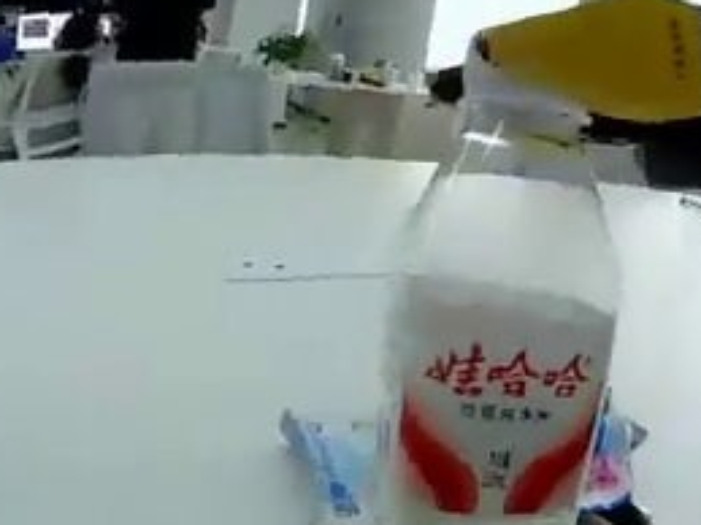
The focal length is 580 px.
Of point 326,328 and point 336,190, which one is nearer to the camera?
point 326,328

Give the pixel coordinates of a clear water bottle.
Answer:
(488, 415)

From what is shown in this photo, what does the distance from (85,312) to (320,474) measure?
0.298 metres

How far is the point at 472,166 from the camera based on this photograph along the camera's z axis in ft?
0.393

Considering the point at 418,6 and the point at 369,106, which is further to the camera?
the point at 418,6

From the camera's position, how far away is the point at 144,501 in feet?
0.946

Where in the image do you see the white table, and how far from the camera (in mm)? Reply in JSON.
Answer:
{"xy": [44, 415], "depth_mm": 342}

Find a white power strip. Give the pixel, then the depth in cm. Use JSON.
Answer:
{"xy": [274, 269], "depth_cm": 61.6}

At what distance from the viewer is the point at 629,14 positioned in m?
0.100

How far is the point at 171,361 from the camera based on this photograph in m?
0.426

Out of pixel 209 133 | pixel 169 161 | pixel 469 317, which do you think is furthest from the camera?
pixel 209 133

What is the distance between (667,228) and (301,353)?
0.978 meters

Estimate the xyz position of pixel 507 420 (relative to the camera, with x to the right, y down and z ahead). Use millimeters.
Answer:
(33, 33, 112)

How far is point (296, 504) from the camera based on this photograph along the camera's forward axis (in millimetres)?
305

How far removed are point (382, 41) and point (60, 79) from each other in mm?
3631

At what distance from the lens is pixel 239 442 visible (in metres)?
0.350

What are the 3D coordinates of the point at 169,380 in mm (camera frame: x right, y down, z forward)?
(-136, 84, 403)

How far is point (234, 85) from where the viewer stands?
1.297m

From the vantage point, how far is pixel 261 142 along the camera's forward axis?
4.413 ft

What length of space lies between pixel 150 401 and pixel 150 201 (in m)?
0.478
